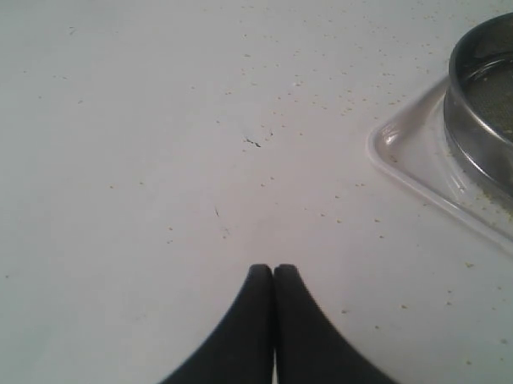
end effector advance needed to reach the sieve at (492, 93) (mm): 234
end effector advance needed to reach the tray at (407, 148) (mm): 195
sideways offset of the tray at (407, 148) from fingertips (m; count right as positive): 0.102
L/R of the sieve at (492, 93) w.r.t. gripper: right
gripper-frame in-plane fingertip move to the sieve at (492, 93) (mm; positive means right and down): (176, -23)
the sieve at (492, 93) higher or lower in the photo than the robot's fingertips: higher
